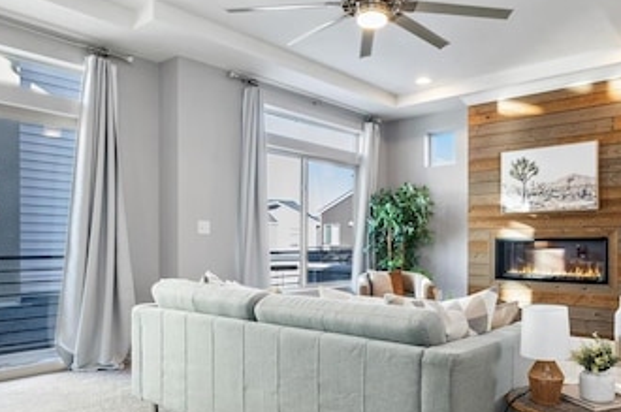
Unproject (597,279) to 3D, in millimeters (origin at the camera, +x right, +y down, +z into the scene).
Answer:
(2961, 755, 4905)

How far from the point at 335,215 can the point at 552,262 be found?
2.80 m

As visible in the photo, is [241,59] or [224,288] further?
[241,59]

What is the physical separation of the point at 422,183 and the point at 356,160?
957mm

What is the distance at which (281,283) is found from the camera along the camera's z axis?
6.20 meters

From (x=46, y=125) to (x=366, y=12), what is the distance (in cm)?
306

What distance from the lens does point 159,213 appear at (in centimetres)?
525

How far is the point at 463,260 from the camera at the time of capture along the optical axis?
6375 millimetres

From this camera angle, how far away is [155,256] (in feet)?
17.0

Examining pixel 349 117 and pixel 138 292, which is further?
pixel 349 117

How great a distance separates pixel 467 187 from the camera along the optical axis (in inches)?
247

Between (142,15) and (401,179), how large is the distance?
395cm

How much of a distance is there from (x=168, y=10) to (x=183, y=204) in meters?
1.68

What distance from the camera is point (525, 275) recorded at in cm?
551

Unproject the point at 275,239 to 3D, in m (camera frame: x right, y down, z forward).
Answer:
(-0.39, 0.43, 6.26)

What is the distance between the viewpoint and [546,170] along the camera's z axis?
17.3 ft

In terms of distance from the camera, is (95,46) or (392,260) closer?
(95,46)

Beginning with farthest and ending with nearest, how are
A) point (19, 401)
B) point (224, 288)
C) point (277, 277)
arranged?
point (277, 277) > point (19, 401) > point (224, 288)

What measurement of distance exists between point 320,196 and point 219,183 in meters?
1.69

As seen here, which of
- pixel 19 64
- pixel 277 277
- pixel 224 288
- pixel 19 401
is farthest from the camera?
pixel 277 277

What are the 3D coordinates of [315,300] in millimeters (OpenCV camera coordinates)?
(32, 438, 2326)

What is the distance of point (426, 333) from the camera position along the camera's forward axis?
1.87 m

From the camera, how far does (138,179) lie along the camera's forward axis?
5135 millimetres
